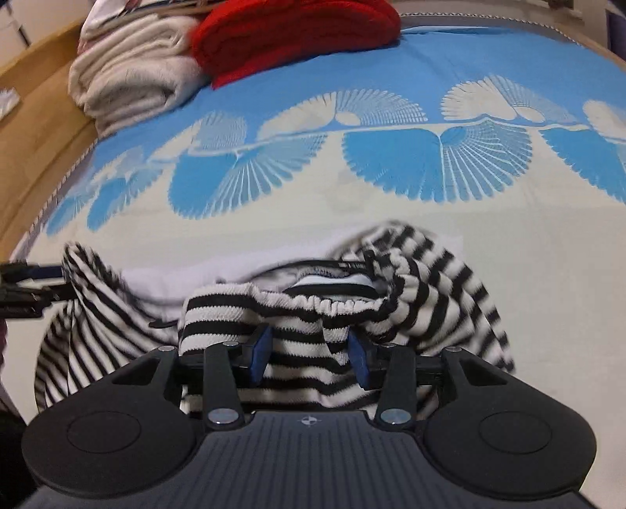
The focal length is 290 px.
Q: How far away from the viewer does the spot at pixel (486, 374) sit, in cm?
A: 7 cm
Q: How far away from the viewer does the spot at pixel (524, 335) sit, in cm?
A: 18 cm
Q: How far away from the viewer does the spot at pixel (298, 145) sit, in cm?
A: 41 cm
